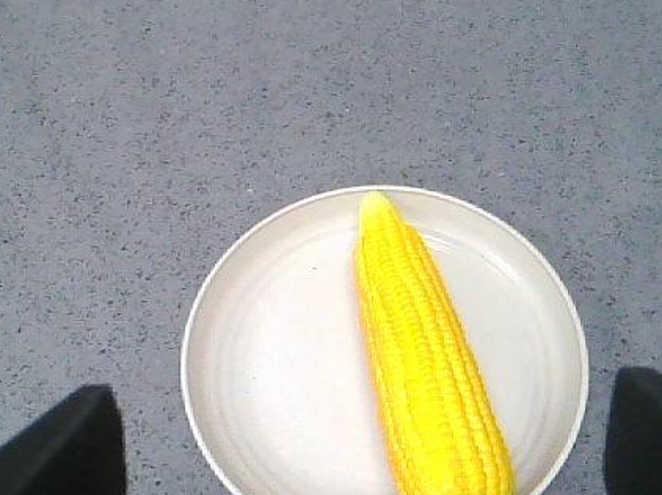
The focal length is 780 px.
Within the frame, could more equal-width items be lined up side by side to the left of the corn than to its right?
Answer: yes
If this photo were printed on thin paper and viewed from the printed side, on which side would the corn be: left or right?
Answer: right
